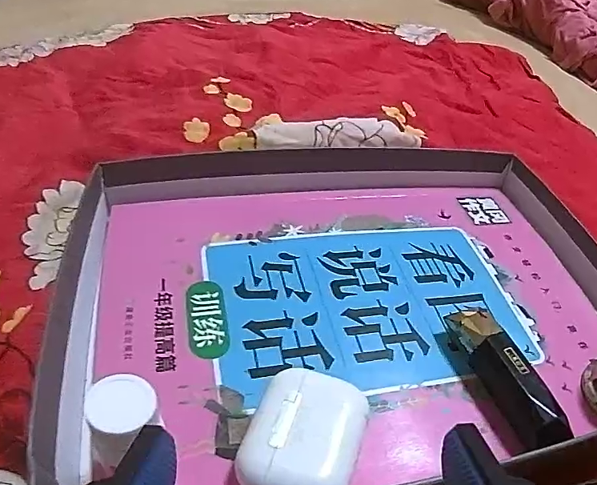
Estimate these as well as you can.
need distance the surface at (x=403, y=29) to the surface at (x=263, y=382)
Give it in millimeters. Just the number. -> 620
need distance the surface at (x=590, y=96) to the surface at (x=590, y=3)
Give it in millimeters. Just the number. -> 256
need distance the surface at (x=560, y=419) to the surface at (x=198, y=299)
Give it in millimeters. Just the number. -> 184
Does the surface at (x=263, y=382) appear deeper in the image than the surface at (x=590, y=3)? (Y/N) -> N
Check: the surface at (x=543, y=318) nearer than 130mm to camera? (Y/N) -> N
